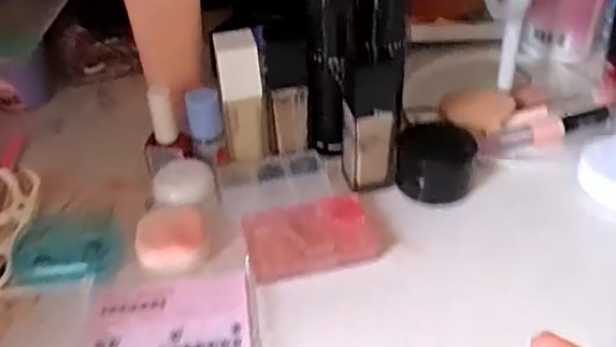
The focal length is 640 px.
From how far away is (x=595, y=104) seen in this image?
1.747 ft

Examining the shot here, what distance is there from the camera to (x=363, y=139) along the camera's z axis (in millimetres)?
449

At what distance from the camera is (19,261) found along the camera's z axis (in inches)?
16.72

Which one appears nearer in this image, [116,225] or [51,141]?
[116,225]

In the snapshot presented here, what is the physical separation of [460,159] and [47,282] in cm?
30.1

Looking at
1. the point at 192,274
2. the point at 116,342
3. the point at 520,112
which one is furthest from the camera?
the point at 520,112

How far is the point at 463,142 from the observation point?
47.0cm

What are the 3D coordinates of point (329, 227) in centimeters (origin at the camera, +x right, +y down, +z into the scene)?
(1.5, 3.7, 44.3)

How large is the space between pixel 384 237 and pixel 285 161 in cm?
10.6

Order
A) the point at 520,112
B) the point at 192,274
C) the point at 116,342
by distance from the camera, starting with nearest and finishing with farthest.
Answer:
the point at 116,342 → the point at 192,274 → the point at 520,112

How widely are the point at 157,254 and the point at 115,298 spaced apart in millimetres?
39

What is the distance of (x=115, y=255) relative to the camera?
431mm

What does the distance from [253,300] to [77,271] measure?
0.393 feet

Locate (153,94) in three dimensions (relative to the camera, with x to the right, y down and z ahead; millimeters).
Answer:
(-116, -60, 472)

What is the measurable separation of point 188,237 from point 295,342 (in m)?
0.106

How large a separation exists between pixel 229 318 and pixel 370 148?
155 mm

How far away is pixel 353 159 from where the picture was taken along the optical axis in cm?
46.8

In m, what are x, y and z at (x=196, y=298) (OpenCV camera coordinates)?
(-0.072, 0.080, 0.409)

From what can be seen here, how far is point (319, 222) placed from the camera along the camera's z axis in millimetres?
446

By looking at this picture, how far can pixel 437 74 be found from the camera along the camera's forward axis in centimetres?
58.7

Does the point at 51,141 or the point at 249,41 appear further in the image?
the point at 51,141

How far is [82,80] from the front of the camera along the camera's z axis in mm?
626

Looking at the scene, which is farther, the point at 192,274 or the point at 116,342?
the point at 192,274
